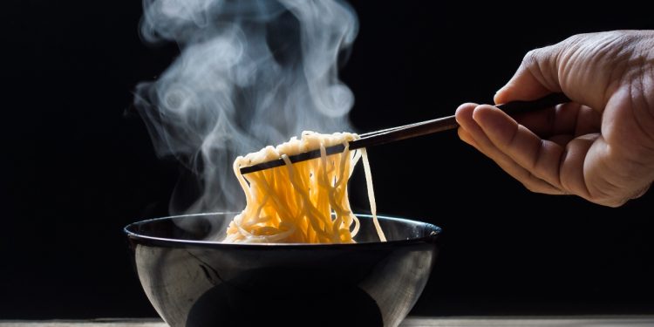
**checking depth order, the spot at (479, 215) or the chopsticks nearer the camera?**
The chopsticks.

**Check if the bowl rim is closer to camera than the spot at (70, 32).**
Yep.

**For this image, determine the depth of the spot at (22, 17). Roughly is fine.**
~832 mm.

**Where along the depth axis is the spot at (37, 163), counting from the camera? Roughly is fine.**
~842 mm.

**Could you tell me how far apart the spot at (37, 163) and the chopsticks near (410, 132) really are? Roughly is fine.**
~382 mm.

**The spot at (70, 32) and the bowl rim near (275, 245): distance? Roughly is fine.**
~416 mm.

